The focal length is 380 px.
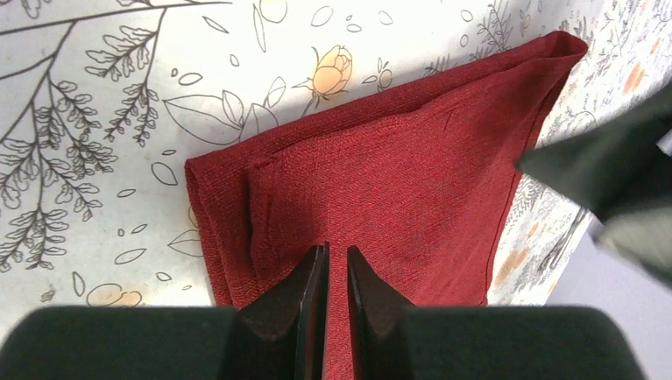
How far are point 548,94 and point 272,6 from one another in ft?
0.702

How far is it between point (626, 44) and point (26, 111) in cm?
46.4

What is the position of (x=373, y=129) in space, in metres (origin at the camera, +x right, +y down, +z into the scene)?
(0.015, -0.024, 0.150)

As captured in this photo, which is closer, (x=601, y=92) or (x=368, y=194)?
(x=368, y=194)

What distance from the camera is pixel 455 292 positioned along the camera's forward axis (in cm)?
30.4

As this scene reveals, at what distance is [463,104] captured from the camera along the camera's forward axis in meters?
0.189

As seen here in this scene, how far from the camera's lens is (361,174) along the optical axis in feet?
0.523

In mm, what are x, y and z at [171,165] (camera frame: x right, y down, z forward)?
(-48, -7, 111)

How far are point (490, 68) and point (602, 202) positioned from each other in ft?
0.367

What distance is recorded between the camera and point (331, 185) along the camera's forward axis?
0.489ft

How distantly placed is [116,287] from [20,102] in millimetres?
59

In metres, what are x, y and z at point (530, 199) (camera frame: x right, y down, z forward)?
(0.191, 0.009, 0.366)

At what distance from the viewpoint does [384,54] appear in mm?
151

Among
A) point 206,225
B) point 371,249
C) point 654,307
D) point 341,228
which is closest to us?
point 206,225

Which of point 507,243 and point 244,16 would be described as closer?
point 244,16

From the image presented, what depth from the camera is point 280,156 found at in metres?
0.125

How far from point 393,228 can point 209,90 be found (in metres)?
0.118

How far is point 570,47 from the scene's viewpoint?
23.6cm

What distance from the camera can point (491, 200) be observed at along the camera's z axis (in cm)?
27.5

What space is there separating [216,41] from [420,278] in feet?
0.608

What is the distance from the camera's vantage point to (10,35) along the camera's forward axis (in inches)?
3.07

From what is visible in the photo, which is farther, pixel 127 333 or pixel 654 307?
pixel 654 307

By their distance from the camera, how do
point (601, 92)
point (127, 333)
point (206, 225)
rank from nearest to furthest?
point (127, 333)
point (206, 225)
point (601, 92)
